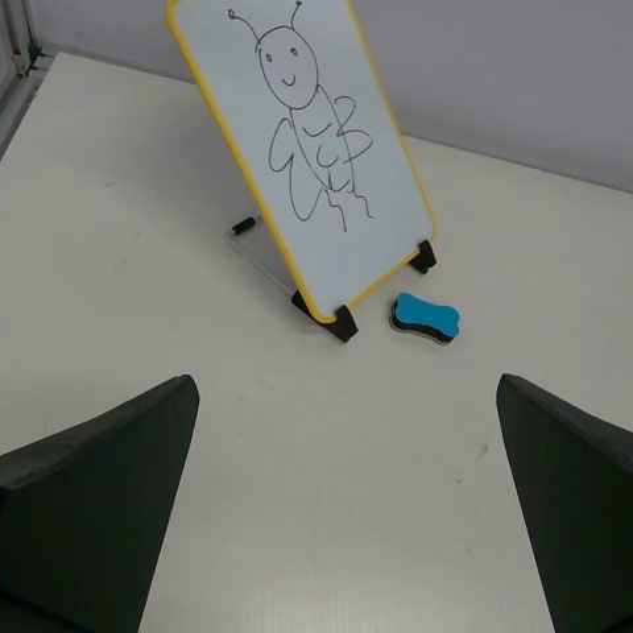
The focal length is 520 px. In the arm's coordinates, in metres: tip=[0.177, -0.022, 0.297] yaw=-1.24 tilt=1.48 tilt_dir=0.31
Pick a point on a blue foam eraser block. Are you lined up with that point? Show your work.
Blue foam eraser block: at (414, 315)
Going straight down, the gripper lands at: (241, 558)
Gap right in the picture ≈ 0.148 m
Gap up in the picture ≈ 0.238 m
Picture right, in the arm's axes = (cos(yaw), sin(yaw)) = (cos(-1.24), sin(-1.24)) = (0.325, -0.946)
Picture up, in the arm's axes = (-sin(yaw), cos(yaw)) = (0.946, 0.325)
Move = gap right × picture right + gap up × picture up = 0.148 × (0.325, -0.946) + 0.238 × (0.946, 0.325) = (0.273, -0.063) m
New position = tip + move = (0.177, -0.022) + (0.273, -0.063) = (0.450, -0.085) m
Length of the move = √(0.273² + (-0.063)²) = 0.280 m
Lined up (within 0.02 m)? 0.280 ≥ 0.02, so no
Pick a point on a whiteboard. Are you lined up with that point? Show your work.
Whiteboard: at (285, 73)
Going straight down, the gripper lands at: (241, 558)
Gap right in the picture ≈ -0.022 m (measured parallel to the ground, though from here the point appears right of the landing spot)
Gap up in the picture ≈ 0.376 m
Picture right, in the arm's axes = (cos(yaw), sin(yaw)) = (cos(-1.24), sin(-1.24)) = (0.325, -0.946)
Picture up, in the arm's axes = (-sin(yaw), cos(yaw)) = (0.946, 0.325)
Move = gap right × picture right + gap up × picture up = -0.022 × (0.325, -0.946) + 0.376 × (0.946, 0.325) = (0.349, 0.143) m
New position = tip + move = (0.177, -0.022) + (0.349, 0.143) = (0.526, 0.121) m
Length of the move = √(0.349² + 0.143²) = 0.377 m
Lined up (within 0.02 m)? 0.377 ≥ 0.02, so no
